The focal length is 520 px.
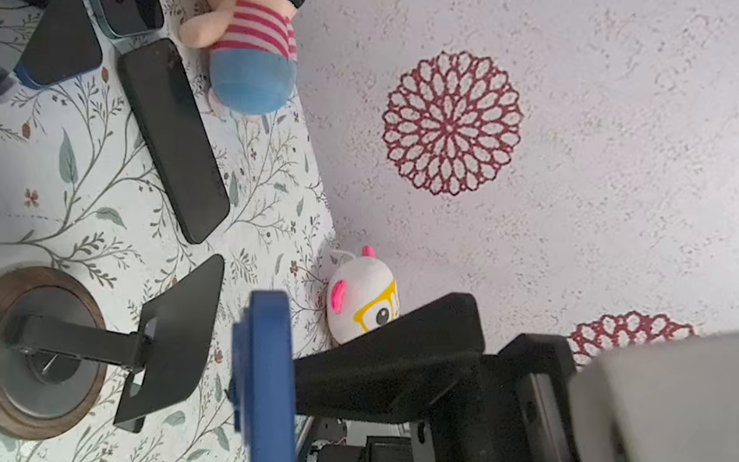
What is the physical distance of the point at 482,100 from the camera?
27.25 inches

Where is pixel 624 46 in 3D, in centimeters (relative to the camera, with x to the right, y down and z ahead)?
(26.3, -17.9, 63.9)

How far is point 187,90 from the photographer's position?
43.1 cm

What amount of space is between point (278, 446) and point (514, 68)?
653 millimetres

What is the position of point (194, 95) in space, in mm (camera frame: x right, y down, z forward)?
(-151, -106, 439)

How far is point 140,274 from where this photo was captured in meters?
0.36

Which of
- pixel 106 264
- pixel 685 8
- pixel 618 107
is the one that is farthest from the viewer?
pixel 618 107

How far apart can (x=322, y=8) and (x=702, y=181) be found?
48.3cm

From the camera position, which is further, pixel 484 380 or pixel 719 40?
pixel 719 40

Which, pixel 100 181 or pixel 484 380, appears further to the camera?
pixel 100 181

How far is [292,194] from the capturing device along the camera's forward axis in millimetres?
619

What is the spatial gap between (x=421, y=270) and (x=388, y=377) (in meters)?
0.65

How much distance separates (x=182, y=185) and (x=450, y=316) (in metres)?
0.31

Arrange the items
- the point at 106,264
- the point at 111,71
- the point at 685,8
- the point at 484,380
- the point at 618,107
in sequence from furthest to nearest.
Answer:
the point at 618,107, the point at 685,8, the point at 111,71, the point at 106,264, the point at 484,380

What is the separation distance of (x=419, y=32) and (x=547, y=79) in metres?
0.16

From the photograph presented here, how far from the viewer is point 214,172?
0.46 m

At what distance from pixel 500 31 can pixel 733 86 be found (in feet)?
0.78

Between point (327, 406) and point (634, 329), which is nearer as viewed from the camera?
point (327, 406)

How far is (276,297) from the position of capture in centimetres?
8.6

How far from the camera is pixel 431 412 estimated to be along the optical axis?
0.19m

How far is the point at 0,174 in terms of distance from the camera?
265 millimetres

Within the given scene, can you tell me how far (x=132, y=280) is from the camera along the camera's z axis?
354mm

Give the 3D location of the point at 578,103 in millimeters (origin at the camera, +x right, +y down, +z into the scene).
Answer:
(231, -132, 671)
